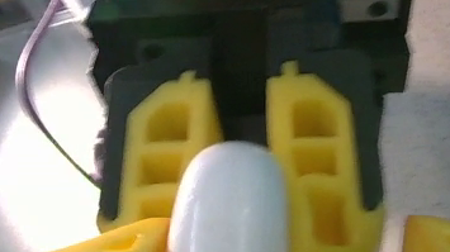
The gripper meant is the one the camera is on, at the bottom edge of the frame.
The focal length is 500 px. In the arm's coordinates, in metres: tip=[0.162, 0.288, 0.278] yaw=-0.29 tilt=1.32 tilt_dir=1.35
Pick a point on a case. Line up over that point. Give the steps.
Case: pixel (228, 243)
Spot straight below the gripper: (290, 242)
Offset right in the image ≈ -0.006 m
Offset up in the image ≈ -0.008 m
Image right, in the arm's axes = (cos(yaw), sin(yaw)) = (cos(-0.29), sin(-0.29)) = (0.958, -0.286)
Image up, in the arm's axes = (-sin(yaw), cos(yaw)) = (0.286, 0.958)
Move = offset right × image right + offset up × image up = -0.006 × (0.958, -0.286) + (-0.008) × (0.286, 0.958) = (-0.008, -0.006) m
New position = tip + move = (0.162, 0.288) + (-0.008, -0.006) = (0.154, 0.282) m
Length of the move = √((-0.008)² + (-0.006)²) = 0.010 m
Lined up already (within 0.02 m)? 0.010 < 0.02, so yes
